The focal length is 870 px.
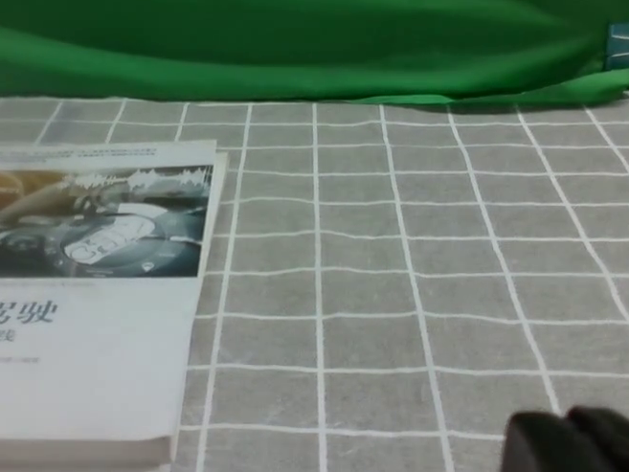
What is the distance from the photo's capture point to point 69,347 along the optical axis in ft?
1.07

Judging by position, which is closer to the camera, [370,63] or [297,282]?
[297,282]

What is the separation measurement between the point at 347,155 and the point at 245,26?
13.4 cm

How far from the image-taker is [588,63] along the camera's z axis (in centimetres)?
62.8

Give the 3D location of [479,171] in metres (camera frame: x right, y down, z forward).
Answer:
(0.099, -0.039, 0.533)

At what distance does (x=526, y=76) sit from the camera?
2.053 ft

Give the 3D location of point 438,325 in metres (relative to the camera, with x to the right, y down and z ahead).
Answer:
(0.056, 0.041, 0.401)

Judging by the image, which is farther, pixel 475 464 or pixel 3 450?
pixel 475 464

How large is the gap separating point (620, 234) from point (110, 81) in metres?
0.36

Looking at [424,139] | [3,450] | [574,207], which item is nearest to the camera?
[3,450]

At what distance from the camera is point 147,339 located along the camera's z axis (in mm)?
332

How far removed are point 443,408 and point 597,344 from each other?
0.09 meters

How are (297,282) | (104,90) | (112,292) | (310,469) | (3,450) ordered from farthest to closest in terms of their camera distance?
(104,90) → (297,282) → (112,292) → (310,469) → (3,450)

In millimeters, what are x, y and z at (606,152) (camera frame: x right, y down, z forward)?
(180, -52, 558)

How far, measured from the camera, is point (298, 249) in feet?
1.49

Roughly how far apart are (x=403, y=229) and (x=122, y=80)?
0.26 m

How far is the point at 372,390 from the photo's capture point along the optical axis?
36.2 cm

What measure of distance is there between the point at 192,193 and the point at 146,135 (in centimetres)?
14.9

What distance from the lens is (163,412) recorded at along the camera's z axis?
0.976 feet

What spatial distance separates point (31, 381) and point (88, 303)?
1.96 inches

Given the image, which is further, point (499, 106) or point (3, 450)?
point (499, 106)

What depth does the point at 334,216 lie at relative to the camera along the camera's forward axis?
48.4cm

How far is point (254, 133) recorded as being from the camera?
22.83 inches
